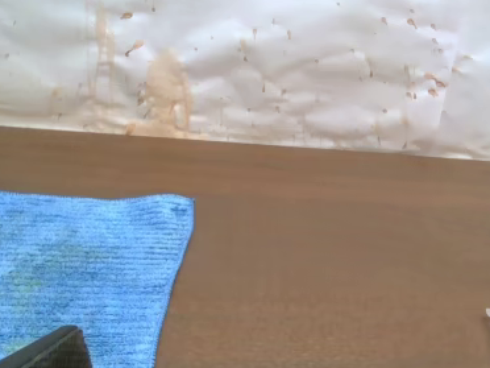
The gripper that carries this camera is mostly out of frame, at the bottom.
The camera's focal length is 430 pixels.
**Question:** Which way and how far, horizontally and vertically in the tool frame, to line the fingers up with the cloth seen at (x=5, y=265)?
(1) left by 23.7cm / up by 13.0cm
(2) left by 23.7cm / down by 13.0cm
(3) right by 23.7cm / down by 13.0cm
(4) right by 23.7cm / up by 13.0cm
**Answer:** 2

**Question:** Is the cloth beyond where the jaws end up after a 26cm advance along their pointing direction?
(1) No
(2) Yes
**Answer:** 1

